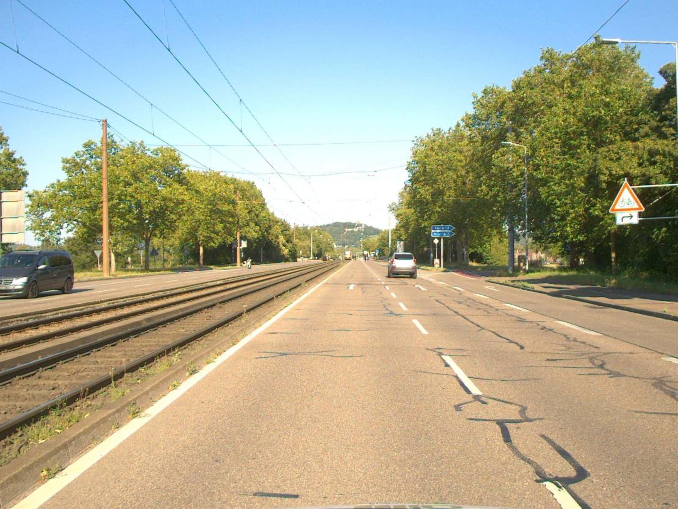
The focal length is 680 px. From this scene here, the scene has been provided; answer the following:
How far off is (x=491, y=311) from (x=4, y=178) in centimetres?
5511

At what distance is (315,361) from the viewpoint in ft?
32.5

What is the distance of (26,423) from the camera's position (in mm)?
6551

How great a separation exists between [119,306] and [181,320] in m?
5.33

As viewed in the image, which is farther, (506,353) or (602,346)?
(602,346)

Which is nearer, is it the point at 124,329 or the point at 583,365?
the point at 583,365

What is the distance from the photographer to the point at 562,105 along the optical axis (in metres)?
48.5

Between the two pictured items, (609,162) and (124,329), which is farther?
(609,162)

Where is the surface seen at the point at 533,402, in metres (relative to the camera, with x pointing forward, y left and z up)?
(7.14, -2.05, -1.49)

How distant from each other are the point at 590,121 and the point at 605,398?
34.4 metres

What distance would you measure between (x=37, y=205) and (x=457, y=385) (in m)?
65.9

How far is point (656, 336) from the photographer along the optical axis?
1293 cm

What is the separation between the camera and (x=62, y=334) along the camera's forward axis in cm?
1463

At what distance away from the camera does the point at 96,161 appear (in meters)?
68.2

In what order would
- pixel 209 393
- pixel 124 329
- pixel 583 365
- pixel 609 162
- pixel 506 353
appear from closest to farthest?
pixel 209 393 → pixel 583 365 → pixel 506 353 → pixel 124 329 → pixel 609 162

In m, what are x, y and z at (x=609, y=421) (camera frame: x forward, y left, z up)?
(6.32, -2.53, -1.50)

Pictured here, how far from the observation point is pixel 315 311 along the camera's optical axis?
18615 mm

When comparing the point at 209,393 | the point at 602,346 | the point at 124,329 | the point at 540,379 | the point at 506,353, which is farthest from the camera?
the point at 124,329

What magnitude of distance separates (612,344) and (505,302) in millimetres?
10818

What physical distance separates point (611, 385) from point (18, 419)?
6621 mm

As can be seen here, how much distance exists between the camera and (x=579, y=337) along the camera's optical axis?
12.9m

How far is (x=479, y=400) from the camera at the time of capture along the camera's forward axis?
7207mm

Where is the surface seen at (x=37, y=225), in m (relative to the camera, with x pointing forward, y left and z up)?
(64.51, 27.77, 2.54)
